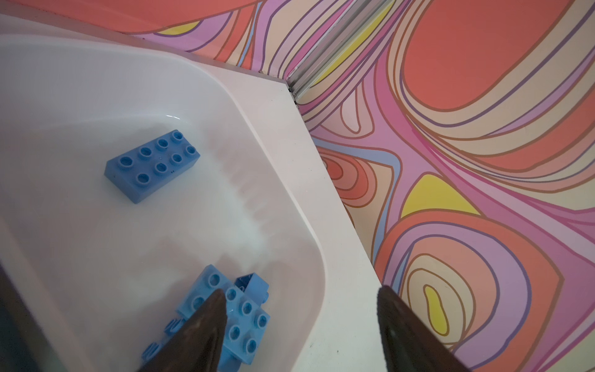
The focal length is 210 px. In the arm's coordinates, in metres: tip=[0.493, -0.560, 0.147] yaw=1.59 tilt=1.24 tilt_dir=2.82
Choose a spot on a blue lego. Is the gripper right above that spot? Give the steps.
Blue lego: pixel (139, 171)
Going straight down, the gripper lands at: (190, 322)
Offset right in the image ≈ -0.074 m
Offset up in the image ≈ 0.089 m
Image right, in the arm's axes = (cos(yaw), sin(yaw)) = (cos(1.59), sin(1.59)) = (-0.019, 1.000)
Image up, in the arm's axes = (-sin(yaw), cos(yaw)) = (-1.000, -0.019)
Move = offset right * image right + offset up * image up = -0.074 * (-0.019, 1.000) + 0.089 * (-1.000, -0.019) = (-0.088, -0.076) m
Goal = tip + move = (0.493, -0.560) + (-0.088, -0.076) = (0.405, -0.636) m
Length of the move = sqrt((-0.088)^2 + (-0.076)^2) = 0.116 m
Lined up (within 0.02 m)? 0.116 >= 0.02, so no
